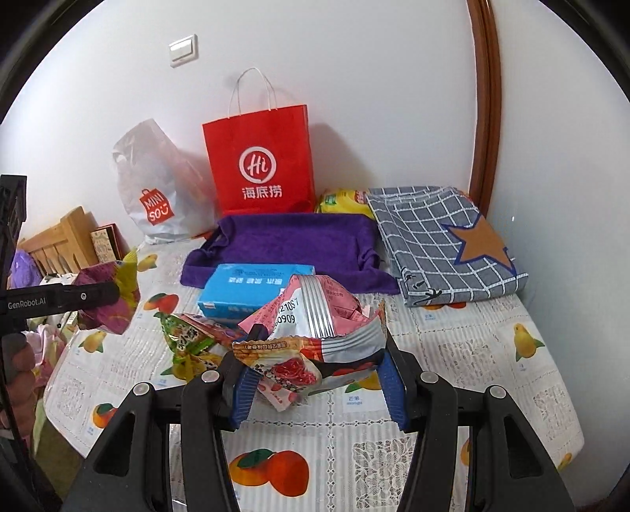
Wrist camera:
The crumpled snack packet at <315, 331> and the counter at <453, 354>: distance? In centimetres, please. Just the number.

27.0

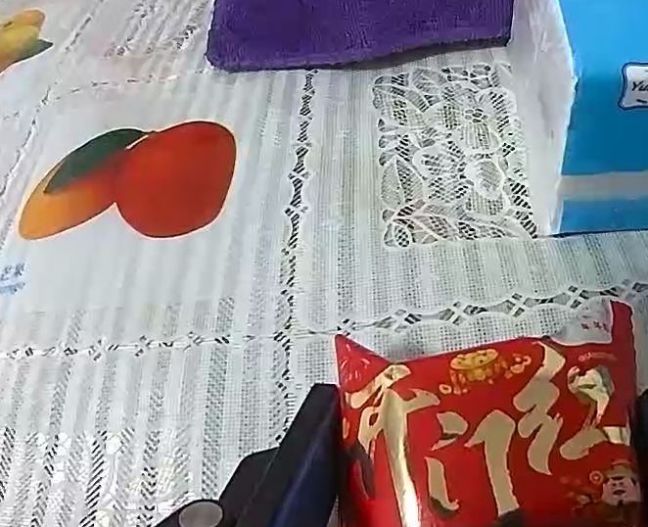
Pixel <525, 74> and pixel <366, 61>: distance? In centimetres, please. Just the number.

6.4

